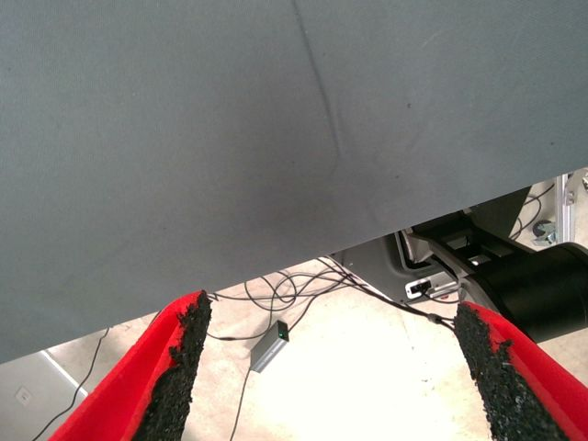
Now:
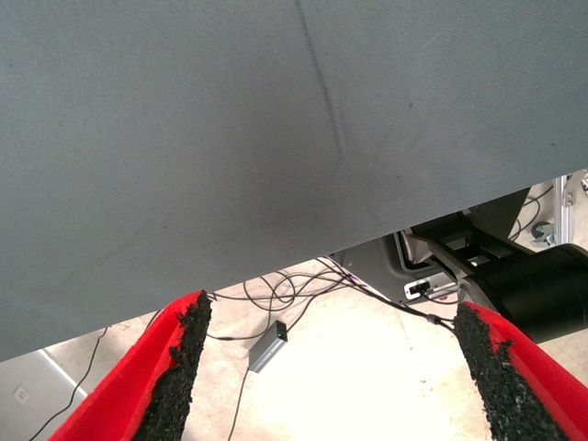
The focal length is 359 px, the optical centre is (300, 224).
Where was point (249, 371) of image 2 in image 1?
[251, 371]
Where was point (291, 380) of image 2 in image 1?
[293, 380]
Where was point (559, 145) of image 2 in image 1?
[559, 144]
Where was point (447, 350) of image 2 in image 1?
[449, 349]
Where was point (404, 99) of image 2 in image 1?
[402, 99]
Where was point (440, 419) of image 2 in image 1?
[442, 418]
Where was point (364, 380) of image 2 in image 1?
[365, 380]
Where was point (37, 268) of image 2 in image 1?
[37, 270]
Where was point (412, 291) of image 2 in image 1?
[413, 291]
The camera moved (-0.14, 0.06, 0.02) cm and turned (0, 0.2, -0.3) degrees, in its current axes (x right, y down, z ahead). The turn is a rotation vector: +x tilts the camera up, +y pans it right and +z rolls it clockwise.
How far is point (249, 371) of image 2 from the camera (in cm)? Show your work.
Same point in image 1: (251, 371)
Lens distortion: small
Without the rotation = (251, 371) rotated by (0, -0.2, 0.3) degrees = (249, 371)
Parallax in x = 249 - 249 = 0 px, too small to triangulate
Depth by eye ≈ 135.1 cm
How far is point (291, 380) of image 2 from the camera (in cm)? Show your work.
Same point in image 1: (293, 380)
Lens distortion: small
Without the rotation = (293, 380) rotated by (0, -0.2, 0.3) degrees = (291, 380)
Parallax in x = 291 - 291 = 0 px, too small to triangulate
Depth by eye ≈ 139.5 cm
